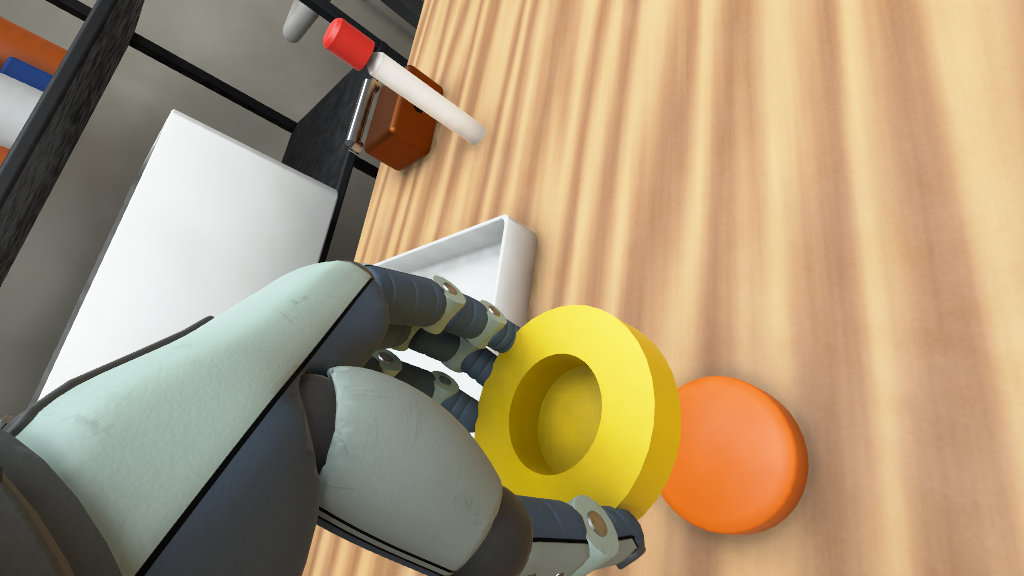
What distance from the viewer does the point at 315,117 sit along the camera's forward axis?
174.0cm

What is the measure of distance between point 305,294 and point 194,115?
2.331 metres

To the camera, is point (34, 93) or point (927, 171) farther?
point (34, 93)

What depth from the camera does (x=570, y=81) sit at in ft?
1.405

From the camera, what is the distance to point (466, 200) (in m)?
0.485

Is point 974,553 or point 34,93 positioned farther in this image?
point 34,93

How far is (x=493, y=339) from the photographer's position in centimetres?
16.9

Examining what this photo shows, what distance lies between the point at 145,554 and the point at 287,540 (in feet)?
0.057

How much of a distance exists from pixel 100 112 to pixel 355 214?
97.9 cm

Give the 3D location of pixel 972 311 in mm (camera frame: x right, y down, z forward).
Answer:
(174, 9, 188)

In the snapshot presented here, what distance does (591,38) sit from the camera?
42.8 centimetres

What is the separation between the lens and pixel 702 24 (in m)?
0.340

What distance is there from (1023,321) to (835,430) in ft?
0.240

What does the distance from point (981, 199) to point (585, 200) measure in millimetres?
214

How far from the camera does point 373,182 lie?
248.8cm

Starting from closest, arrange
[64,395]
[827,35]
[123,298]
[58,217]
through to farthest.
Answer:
[64,395]
[827,35]
[123,298]
[58,217]

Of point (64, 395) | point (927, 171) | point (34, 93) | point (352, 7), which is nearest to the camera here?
point (64, 395)

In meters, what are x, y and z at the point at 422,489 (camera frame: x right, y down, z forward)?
(-0.014, 0.031, 0.077)

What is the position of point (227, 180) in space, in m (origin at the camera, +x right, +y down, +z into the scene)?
(-0.557, -0.210, 0.978)

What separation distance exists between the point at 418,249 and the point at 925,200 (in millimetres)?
350

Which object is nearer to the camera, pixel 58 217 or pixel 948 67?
pixel 948 67

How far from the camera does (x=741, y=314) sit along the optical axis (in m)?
0.252

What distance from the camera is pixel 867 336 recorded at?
0.688ft
